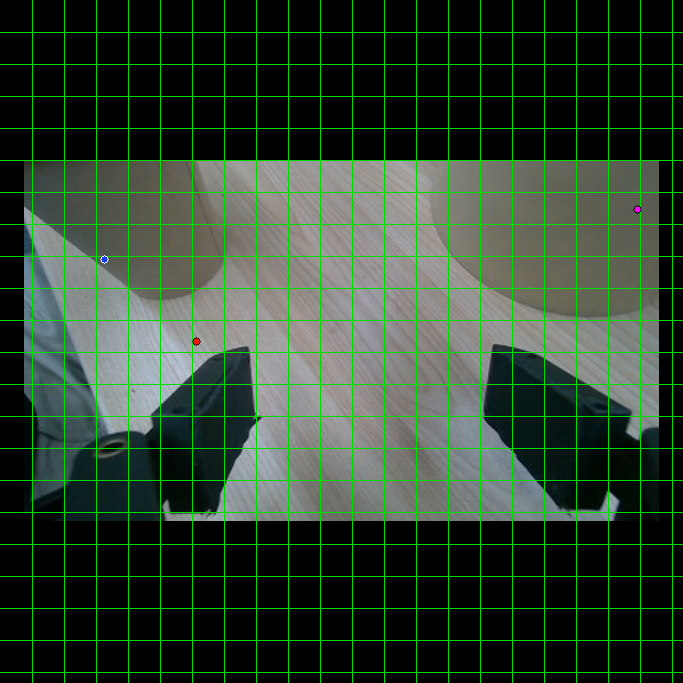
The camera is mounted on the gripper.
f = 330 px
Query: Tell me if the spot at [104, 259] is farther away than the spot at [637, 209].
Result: Yes
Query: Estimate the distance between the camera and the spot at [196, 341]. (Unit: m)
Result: 0.150
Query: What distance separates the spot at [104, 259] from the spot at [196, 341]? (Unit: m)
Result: 0.049
